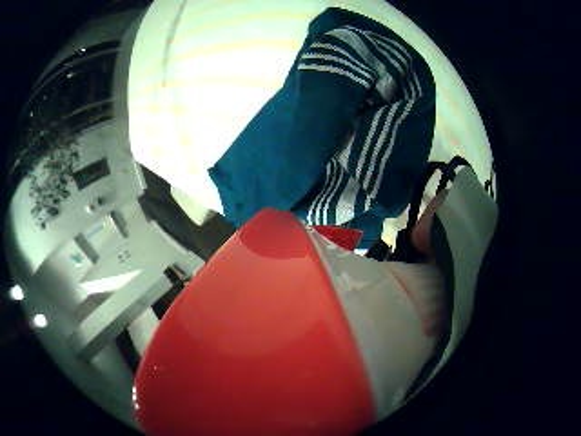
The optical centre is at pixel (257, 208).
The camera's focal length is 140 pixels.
Need to know the nearer one: the surface at x=162, y=137 or the surface at x=338, y=175.
Answer: surface at x=338, y=175
What's the extra depth of the surface at x=206, y=126 beyond the surface at x=269, y=115 (cm)? Just the number.
Answer: 8.6
For my depth test, please say which of the surface at x=333, y=220 and the surface at x=180, y=151 is the farther object.
Answer: surface at x=180, y=151
i need the depth for the surface at x=369, y=177
Measure in cm. Just the number.
Answer: 7.4
Quick check: how far is the surface at x=162, y=137 from the surface at x=369, y=177 (cm)? Just the number.
Answer: 47.0
